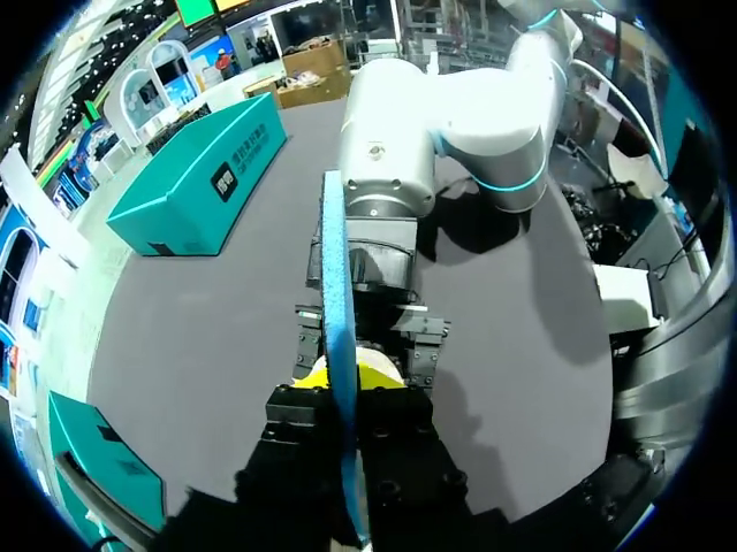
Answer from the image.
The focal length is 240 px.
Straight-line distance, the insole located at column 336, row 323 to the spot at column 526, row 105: 221 millimeters.
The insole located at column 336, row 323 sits 83 millimeters from the camera.
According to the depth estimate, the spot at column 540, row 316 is 238 millimeters from the camera.
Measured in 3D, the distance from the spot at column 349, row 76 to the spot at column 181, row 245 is 3565 millimeters.
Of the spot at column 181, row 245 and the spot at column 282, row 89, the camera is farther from the spot at column 282, row 89.
